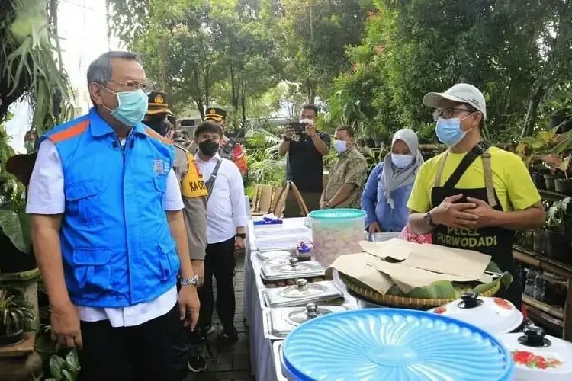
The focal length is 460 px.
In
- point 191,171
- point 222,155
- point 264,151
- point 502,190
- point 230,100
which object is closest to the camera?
point 502,190

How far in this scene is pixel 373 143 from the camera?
8.07 m

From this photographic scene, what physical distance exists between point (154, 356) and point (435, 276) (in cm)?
112

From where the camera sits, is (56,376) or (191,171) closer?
(56,376)

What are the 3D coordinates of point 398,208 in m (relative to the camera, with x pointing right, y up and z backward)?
(0.86, -0.14, -3.53)

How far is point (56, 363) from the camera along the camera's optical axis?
2.48m

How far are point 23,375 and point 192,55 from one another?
611 inches

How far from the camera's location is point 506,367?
828 millimetres

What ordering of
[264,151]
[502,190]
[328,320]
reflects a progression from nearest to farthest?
[328,320] → [502,190] → [264,151]

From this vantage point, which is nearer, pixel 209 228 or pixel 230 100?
pixel 209 228

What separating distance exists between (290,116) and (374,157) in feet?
55.9

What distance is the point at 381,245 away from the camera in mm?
1722

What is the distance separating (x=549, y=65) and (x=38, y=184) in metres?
4.16

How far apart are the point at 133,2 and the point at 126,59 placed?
6.39 feet

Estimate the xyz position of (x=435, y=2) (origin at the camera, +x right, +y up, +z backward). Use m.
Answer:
(1.61, 2.03, -5.00)

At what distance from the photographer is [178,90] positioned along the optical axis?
18.6m

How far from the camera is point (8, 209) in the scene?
2.78 m

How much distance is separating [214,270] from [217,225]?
38 centimetres

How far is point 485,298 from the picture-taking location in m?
1.25

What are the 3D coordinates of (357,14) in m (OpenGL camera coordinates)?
(1.71, 4.22, -11.10)

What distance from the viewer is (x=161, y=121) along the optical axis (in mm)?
2951

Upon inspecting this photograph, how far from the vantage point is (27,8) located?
2424 mm

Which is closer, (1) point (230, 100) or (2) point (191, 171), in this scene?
(2) point (191, 171)
